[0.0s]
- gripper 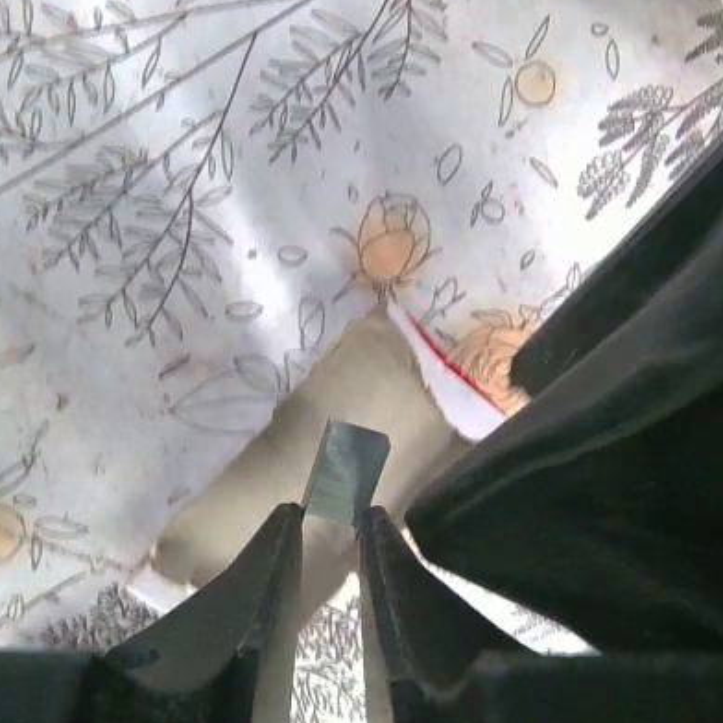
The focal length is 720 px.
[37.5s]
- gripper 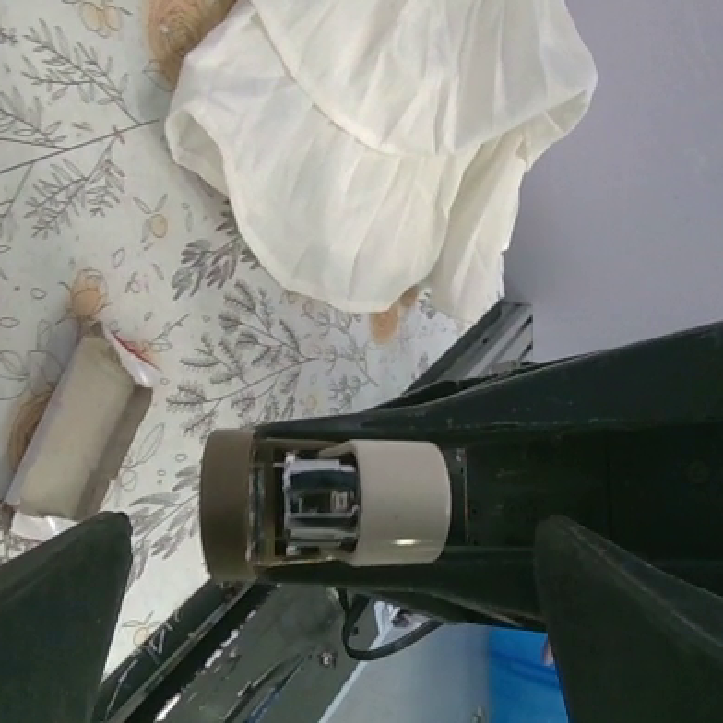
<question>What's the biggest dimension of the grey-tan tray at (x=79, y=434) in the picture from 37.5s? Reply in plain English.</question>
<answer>The real-world length of the grey-tan tray at (x=79, y=434) in the picture from 37.5s comes to approximately 78 mm.</answer>
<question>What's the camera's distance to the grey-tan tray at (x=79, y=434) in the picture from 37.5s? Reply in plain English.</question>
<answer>In camera coordinates, the grey-tan tray at (x=79, y=434) in the picture from 37.5s has a depth of 273 mm.</answer>
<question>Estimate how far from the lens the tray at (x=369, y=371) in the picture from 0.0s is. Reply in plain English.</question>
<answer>By my estimate, the tray at (x=369, y=371) in the picture from 0.0s is 160 mm from the camera.</answer>
